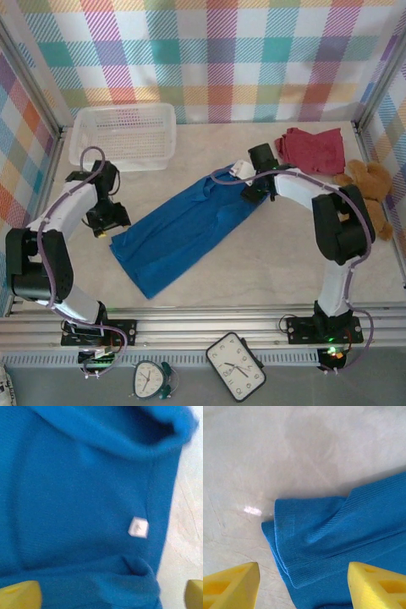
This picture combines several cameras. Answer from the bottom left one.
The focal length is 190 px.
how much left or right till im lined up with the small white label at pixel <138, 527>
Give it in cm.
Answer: Right by 2.0 cm.
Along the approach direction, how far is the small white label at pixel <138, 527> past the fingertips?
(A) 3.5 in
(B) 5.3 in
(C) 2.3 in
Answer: C
